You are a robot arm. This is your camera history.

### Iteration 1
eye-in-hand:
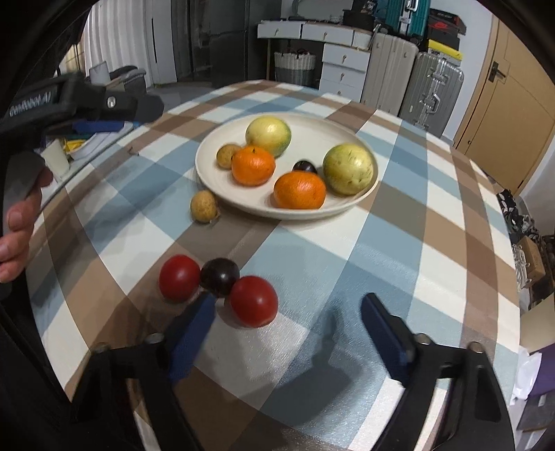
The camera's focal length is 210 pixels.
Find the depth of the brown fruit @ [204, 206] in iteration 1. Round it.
roughly 16 cm


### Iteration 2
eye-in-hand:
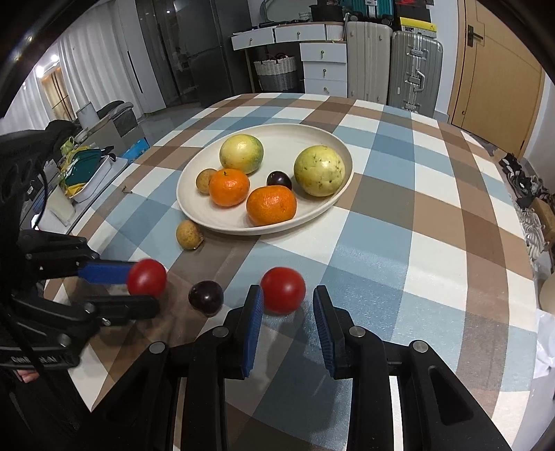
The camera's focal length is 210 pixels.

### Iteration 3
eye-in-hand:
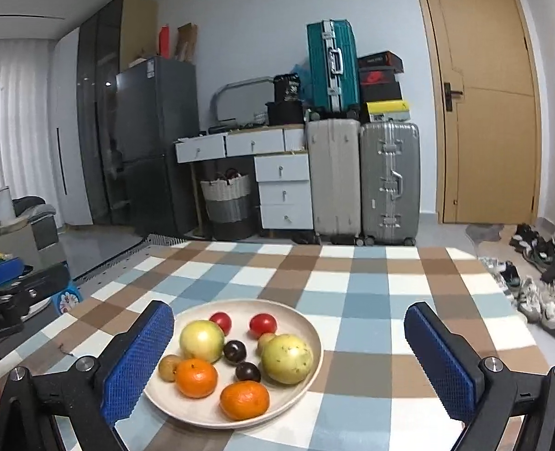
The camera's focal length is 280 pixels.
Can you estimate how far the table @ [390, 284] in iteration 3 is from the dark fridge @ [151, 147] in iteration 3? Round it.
roughly 236 cm

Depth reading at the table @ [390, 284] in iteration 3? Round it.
roughly 42 cm

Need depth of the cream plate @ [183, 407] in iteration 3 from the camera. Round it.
roughly 21 cm

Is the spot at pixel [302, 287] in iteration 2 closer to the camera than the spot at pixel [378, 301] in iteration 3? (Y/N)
Y

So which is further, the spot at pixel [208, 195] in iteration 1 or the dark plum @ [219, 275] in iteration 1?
the spot at pixel [208, 195] in iteration 1

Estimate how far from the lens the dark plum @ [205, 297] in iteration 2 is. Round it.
roughly 14 cm

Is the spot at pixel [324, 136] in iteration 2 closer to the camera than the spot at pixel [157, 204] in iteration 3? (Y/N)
Y

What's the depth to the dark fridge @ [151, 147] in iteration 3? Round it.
roughly 224 cm

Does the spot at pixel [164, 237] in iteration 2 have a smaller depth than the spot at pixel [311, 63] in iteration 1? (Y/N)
Y

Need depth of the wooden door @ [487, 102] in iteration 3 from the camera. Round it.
roughly 174 cm

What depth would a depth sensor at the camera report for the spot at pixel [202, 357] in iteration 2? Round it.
roughly 6 cm

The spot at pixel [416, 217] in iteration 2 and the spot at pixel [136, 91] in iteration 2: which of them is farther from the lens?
the spot at pixel [136, 91] in iteration 2

